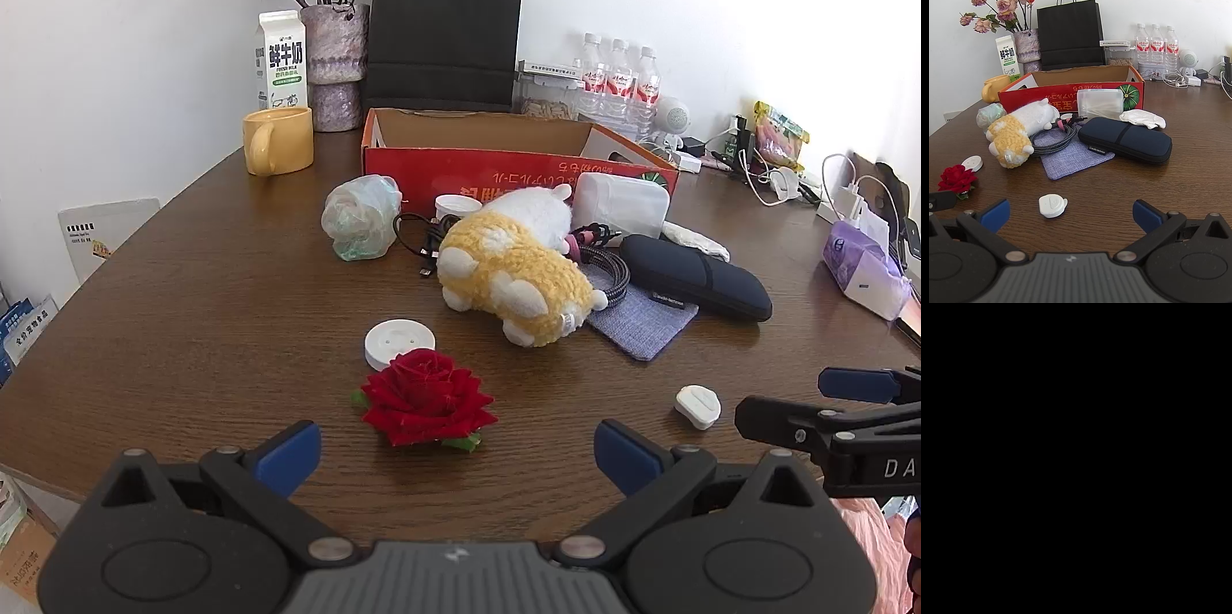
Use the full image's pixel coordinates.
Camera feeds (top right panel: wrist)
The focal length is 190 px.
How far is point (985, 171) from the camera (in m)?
0.281
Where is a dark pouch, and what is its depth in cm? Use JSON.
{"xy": [1125, 137], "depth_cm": 25.8}
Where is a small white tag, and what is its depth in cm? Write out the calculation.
Position in the image: (1052, 204)
Opposite edges: (1038, 206), (1066, 206)
Apparent span = 1066 - 1038 = 28 px
Physical span ~ 3.0 cm
Depth = focal length * physical span / apparent span = 190 * 3.0 / 28 = 20.4 cm
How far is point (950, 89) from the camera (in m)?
1.072
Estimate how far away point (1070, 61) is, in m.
0.698
